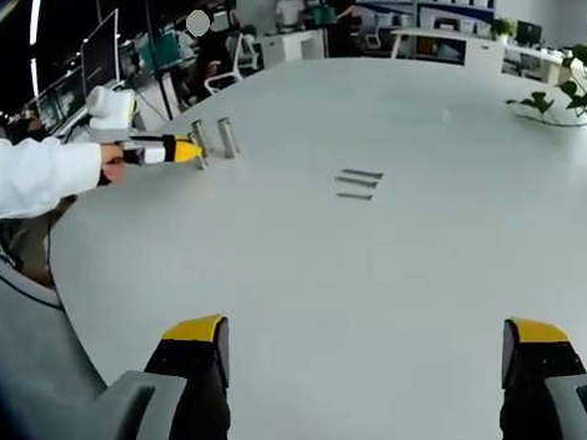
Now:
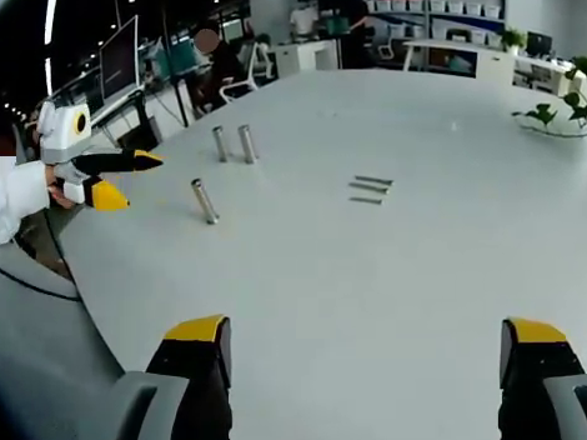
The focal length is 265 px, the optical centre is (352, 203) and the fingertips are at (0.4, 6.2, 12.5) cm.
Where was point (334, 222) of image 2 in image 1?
[322, 220]
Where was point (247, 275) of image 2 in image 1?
[232, 278]
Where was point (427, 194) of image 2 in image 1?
[421, 188]
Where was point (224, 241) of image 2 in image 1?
[207, 241]
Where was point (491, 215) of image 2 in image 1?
[490, 211]
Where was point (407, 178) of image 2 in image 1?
[398, 171]
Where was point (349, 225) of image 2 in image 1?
[338, 221]
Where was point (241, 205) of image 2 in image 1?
[226, 200]
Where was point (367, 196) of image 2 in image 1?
[357, 191]
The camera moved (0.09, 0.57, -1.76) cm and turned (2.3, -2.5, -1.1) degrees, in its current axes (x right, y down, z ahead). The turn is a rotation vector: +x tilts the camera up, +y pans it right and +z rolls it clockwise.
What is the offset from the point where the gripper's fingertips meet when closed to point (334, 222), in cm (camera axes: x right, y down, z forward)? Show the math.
In image 1: (322, 220)
Lens distortion: small
Corrected for the turn = (322, 220) rotated by (-2.3, 2.5, 1.1) degrees = (333, 230)
Shift in y = 230 - 222 = 8 px, too small to triangulate
Depth by eye ≈ 29.8 cm
Right of the camera = (x - centre x) × depth / focal length = (334 - 352) × 29.8 / 265 = -2.0 cm
Down from the camera = (y - centre y) × depth / focal length = (222 - 203) × 29.8 / 265 = 2.1 cm
Offset = (right, down, depth) - fingertips = (-2.0, 2.1, 29.8) - (0.4, 6.2, 12.5) = (-2.4, -4.1, 17.3) cm
Between the fingers? no
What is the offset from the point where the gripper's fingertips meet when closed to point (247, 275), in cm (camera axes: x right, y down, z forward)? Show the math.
In image 1: (232, 278)
Lens distortion: too large to triangulate
Depth by eye ≈ 24.3 cm
Right of the camera ≈ -10.5 cm
Down from the camera ≈ 7.2 cm
Offset = (right, down, depth) - fingertips = (-10.5, 7.2, 24.3) - (0.4, 6.2, 12.5) = (-10.9, 1.0, 11.8) cm
Between the fingers? no
